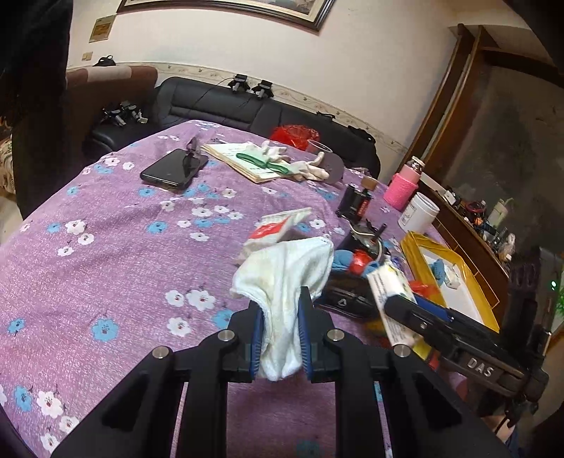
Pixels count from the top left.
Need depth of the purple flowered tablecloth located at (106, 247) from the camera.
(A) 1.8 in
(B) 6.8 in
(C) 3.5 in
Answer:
B
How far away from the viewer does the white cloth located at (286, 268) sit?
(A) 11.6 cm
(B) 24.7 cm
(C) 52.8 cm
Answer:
A
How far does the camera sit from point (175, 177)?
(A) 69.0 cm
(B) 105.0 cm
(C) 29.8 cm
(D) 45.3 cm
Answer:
C
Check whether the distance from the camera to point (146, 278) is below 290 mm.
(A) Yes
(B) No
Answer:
A
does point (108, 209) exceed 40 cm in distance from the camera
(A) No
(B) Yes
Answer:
A
